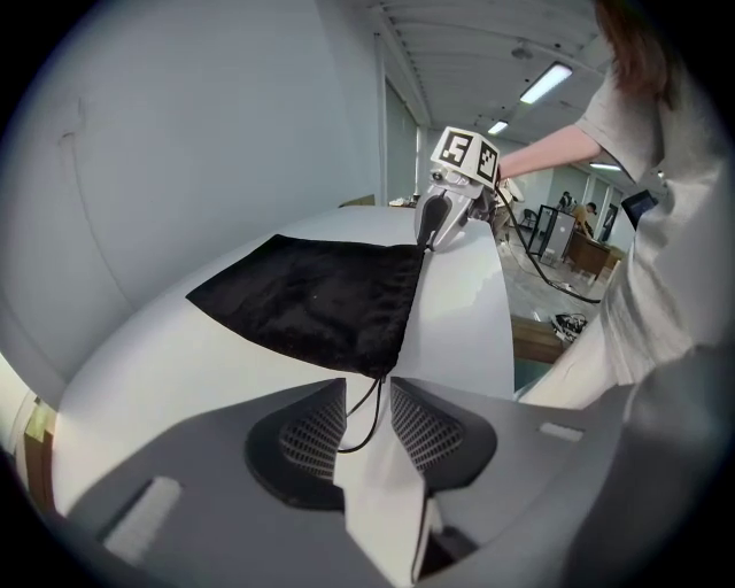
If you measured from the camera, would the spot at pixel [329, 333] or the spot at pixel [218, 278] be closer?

The spot at pixel [329, 333]

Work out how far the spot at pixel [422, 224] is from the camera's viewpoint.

Approx. 286 mm

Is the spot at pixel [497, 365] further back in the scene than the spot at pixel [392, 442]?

Yes

